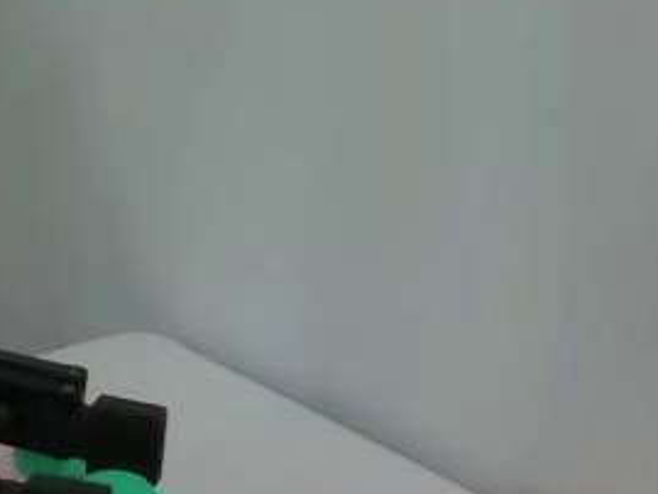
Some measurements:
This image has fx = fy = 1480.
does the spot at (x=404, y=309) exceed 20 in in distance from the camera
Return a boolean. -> true
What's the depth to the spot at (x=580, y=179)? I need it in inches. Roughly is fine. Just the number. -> 22
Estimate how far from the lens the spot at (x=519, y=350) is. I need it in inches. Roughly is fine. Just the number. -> 24
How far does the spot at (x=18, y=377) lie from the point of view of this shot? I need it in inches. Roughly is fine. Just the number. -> 14
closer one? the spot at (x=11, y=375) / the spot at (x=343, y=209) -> spot at (x=11, y=375)
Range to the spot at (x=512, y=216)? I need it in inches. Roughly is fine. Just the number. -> 23
